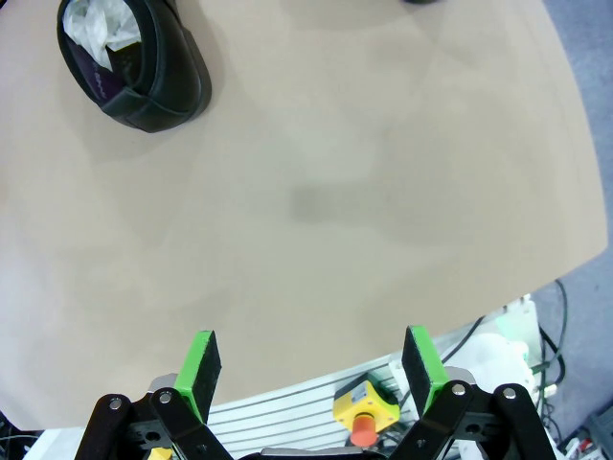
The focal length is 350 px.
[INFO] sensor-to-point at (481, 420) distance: 8 cm
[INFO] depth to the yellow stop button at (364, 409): 47 cm
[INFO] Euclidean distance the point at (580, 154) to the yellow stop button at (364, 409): 43 cm
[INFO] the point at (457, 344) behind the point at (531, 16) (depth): 24 cm
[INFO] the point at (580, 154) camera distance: 25 cm
